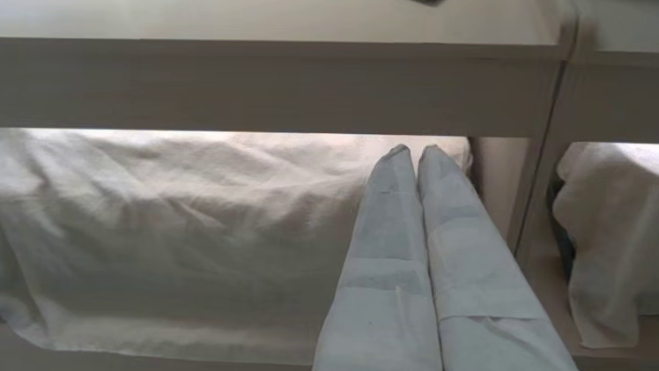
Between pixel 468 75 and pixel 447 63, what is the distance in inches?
0.93

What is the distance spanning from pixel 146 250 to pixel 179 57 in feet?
1.371

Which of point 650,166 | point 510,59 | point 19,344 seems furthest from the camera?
point 19,344

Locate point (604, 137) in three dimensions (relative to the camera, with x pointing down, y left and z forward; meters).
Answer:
(-0.047, -0.274, 0.555)

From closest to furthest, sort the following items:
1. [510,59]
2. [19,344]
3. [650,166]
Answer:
1. [510,59]
2. [650,166]
3. [19,344]

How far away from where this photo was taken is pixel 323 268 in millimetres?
826

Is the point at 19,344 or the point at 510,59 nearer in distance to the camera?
the point at 510,59

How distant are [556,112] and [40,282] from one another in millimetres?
779

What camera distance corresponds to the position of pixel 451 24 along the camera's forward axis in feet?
1.711

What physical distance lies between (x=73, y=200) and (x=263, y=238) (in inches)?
11.29

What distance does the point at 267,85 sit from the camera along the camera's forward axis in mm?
542

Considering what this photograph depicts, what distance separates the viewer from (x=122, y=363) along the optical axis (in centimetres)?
90.8

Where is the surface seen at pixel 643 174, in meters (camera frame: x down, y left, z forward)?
(-0.015, -0.423, 0.747)

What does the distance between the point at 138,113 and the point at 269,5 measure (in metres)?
0.165

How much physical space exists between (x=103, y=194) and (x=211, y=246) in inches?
6.93

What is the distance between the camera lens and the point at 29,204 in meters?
0.864

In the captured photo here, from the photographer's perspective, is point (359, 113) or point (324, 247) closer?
point (359, 113)

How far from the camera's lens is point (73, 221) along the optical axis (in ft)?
2.841

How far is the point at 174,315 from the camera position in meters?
0.882

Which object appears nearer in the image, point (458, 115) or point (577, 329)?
point (458, 115)

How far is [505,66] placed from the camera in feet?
1.665

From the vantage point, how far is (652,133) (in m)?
0.543

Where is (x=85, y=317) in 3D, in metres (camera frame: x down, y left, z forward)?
(0.203, 0.371, 0.895)
